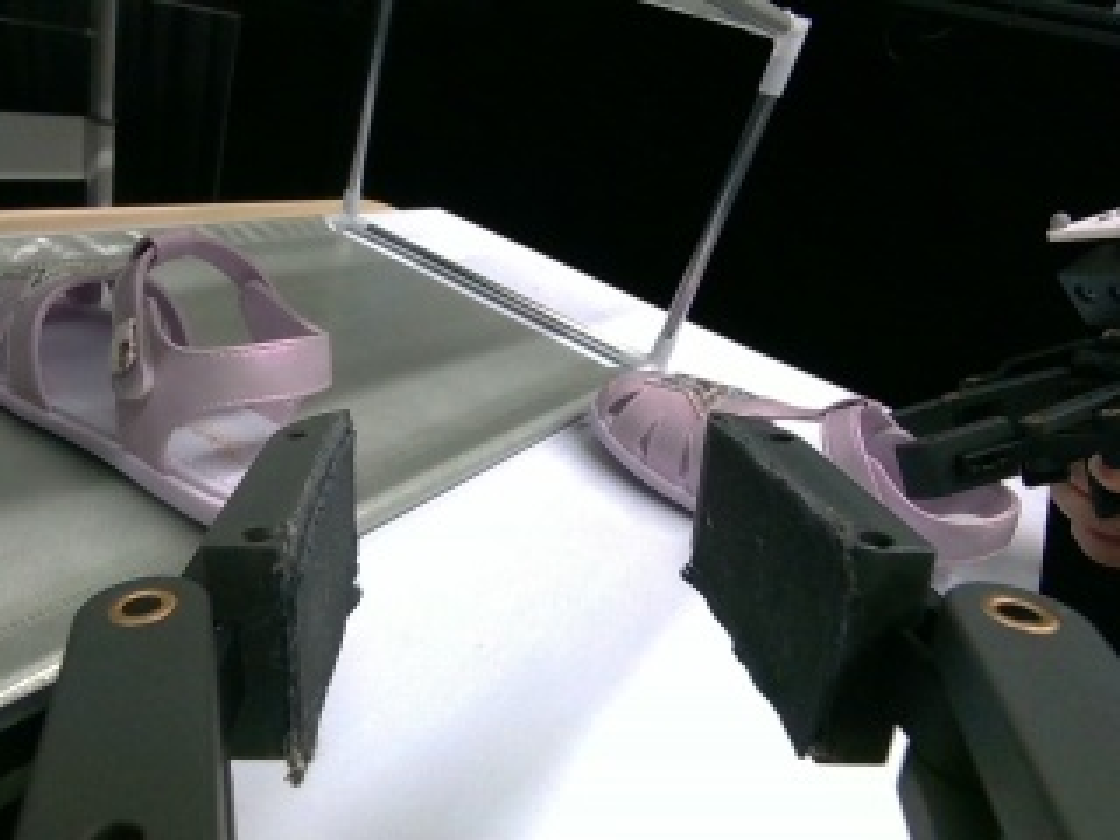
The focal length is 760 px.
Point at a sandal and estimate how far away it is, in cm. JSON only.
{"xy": [176, 411], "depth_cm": 22.2}
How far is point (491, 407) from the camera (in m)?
0.364
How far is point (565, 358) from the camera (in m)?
0.440
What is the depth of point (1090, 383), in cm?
30.6
